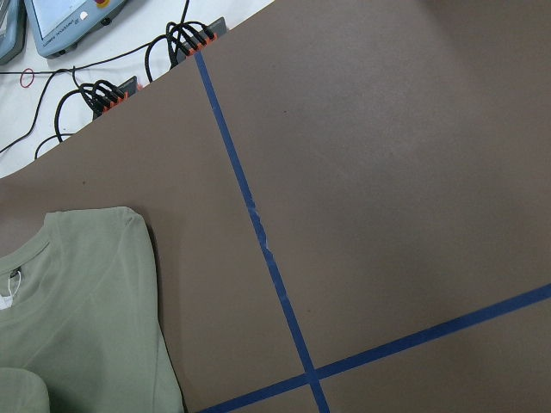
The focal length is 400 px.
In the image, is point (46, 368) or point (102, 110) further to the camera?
point (102, 110)

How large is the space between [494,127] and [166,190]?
1.174 ft

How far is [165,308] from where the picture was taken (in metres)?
0.455

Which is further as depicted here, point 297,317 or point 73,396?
point 73,396

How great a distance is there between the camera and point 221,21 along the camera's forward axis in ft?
1.962

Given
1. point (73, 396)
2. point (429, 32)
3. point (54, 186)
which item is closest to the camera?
point (429, 32)

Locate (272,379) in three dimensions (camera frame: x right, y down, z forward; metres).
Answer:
(-0.004, 0.173, 0.395)

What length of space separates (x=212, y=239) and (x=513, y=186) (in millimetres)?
302

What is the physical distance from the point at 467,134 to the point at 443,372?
0.214 metres

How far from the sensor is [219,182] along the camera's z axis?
0.458 meters

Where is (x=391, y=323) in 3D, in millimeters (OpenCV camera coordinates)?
(105, 108, 363)

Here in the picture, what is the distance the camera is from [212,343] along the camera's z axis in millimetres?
426

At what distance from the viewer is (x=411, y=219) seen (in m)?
0.373

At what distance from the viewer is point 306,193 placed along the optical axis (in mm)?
416

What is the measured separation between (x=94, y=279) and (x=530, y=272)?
1.557ft

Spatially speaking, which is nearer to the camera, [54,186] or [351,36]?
[351,36]

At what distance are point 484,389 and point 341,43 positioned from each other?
35.9 centimetres

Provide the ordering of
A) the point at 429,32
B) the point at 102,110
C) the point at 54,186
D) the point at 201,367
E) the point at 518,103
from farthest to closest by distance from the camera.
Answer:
the point at 102,110
the point at 54,186
the point at 201,367
the point at 429,32
the point at 518,103

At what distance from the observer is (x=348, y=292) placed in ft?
1.254

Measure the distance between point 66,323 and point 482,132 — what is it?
1.714 ft

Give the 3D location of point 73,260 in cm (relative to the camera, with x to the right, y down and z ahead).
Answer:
(-26.5, 7.2, 52.0)

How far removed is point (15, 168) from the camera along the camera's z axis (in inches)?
29.84

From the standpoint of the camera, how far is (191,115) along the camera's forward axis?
490 mm
